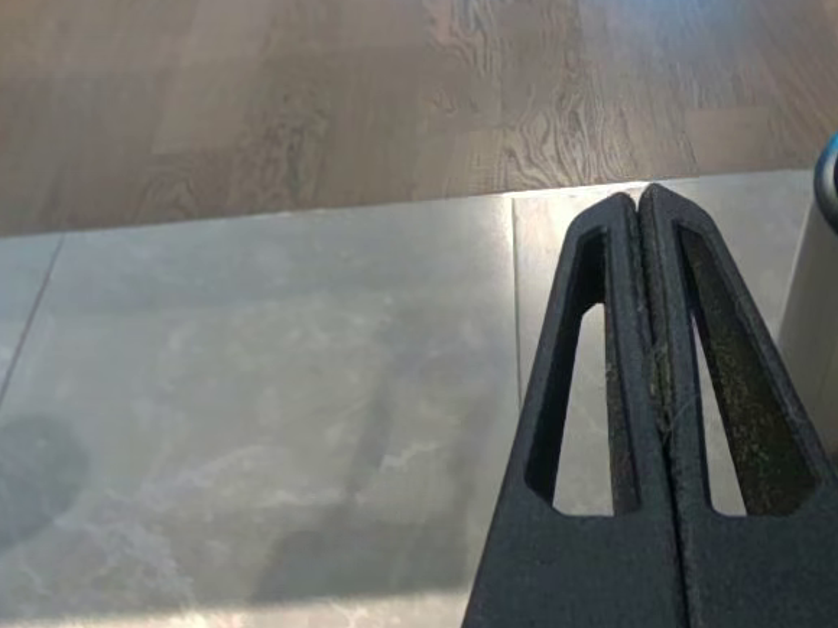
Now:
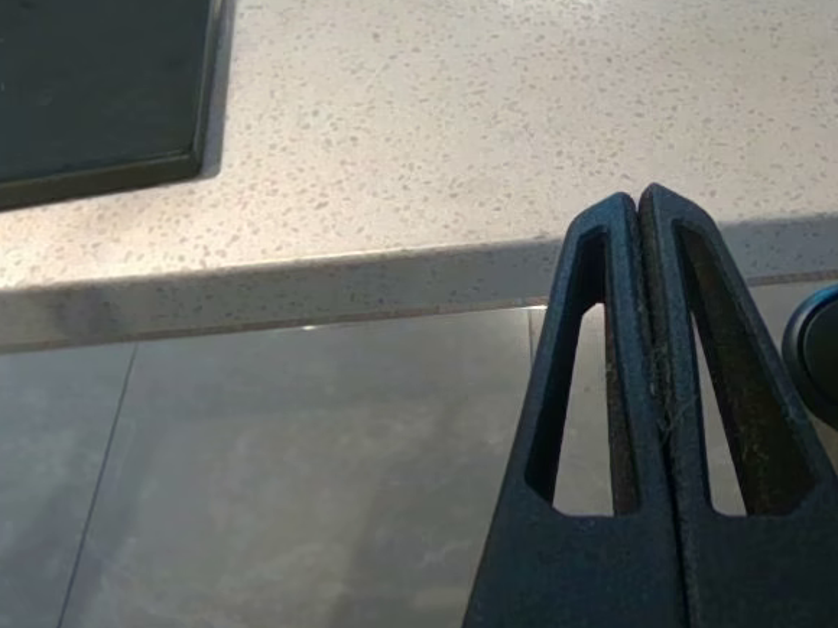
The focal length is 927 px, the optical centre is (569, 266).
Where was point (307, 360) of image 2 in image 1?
[256, 250]
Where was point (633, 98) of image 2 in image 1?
out of view
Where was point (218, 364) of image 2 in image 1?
[155, 255]
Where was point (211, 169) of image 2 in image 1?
out of view
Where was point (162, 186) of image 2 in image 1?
out of view
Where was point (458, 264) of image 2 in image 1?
out of view
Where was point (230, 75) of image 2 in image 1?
out of view
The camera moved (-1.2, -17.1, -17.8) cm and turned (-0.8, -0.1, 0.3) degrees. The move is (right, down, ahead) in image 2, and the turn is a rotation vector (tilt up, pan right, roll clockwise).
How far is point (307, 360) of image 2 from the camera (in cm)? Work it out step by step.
In image 1: (256, 250)
Lens distortion: small
With the camera's turn undone = (256, 250) rotated by (0.8, 0.1, -0.3) degrees = (258, 239)
Disparity in y = 239 - 360 = -121 px
Pixels from centre = 239 - 266 = -27 px
Depth = (focal length * move down - pixels from centre * move ahead) / disparity = (927 * (-17.1) - (-27) * (-17.8)) / (-121) = (-15851.7 - 480.6) / (-121) = -16332.3 / (-121) = 135.0 cm
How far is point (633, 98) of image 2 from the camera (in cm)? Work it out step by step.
In image 1: out of view, so can't triangulate
Depth by eye ~ 43.3 cm
